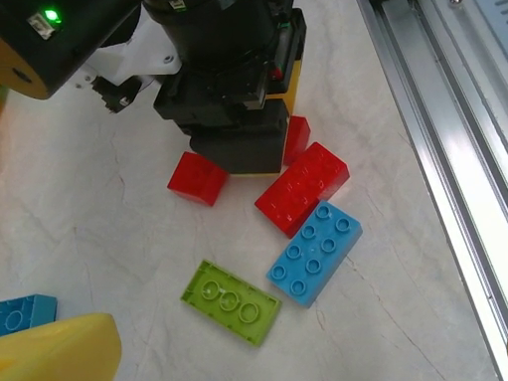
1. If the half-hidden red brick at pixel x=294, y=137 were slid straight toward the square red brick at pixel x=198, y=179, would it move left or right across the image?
Left.
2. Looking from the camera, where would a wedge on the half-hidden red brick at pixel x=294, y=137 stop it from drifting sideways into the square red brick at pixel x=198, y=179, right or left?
Left.
